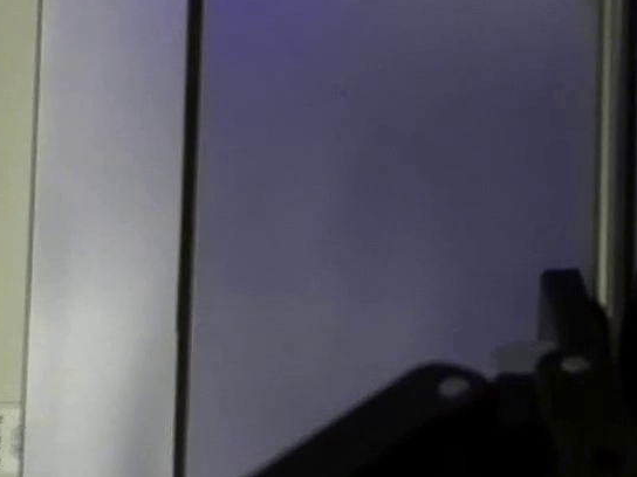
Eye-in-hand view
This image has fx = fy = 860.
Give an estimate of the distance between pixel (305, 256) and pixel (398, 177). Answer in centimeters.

2.5 centimetres.

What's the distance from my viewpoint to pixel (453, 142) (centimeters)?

17.5 centimetres.

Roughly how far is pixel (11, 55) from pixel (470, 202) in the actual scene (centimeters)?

79.6 centimetres.

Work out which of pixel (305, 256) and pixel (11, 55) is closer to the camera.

Pixel (305, 256).

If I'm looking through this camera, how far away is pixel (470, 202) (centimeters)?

17.4 centimetres.

